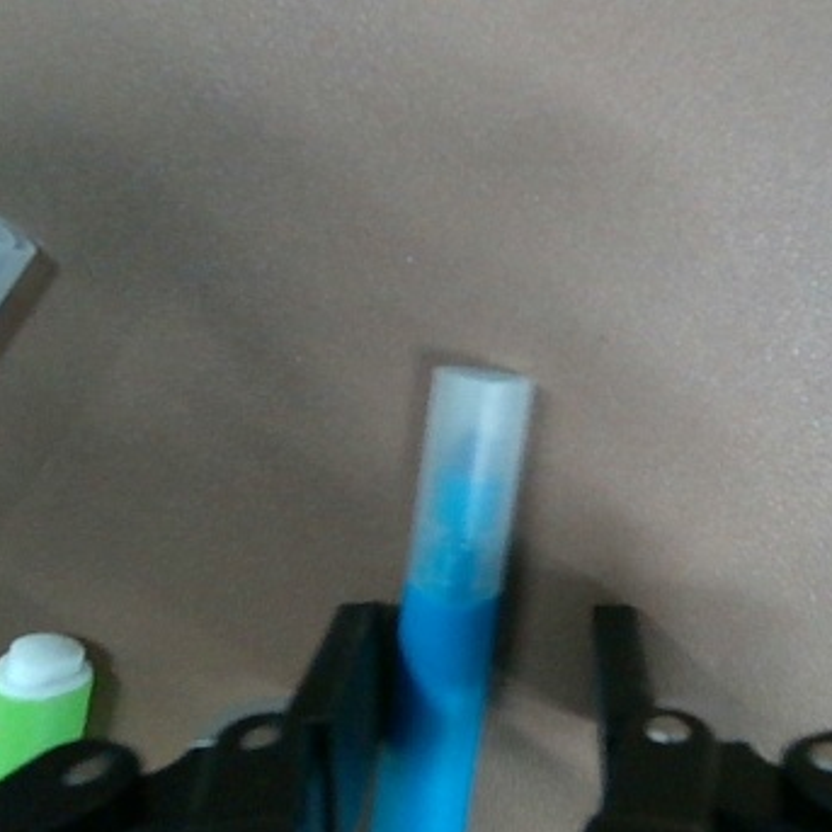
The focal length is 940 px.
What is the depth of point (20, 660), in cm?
15.0
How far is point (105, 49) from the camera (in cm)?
15.5
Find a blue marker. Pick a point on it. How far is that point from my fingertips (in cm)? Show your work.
Where the fingertips would meet: at (482, 653), depth ~ 16.4 cm
Blue marker: at (476, 428), depth ~ 14.4 cm
Ahead = object depth - fingertip depth = 14.4 - 16.4 = -2.0 cm
Right of the fingertips ~ 0.0 cm
Down from the fingertips ~ -4.2 cm
Total distance = sqrt(ahead**2 + right**2 + down**2) = sqrt((-2.0)**2 + 0.0**2 + (-4.2)**2) = 4.7 cm
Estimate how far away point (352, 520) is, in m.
0.156
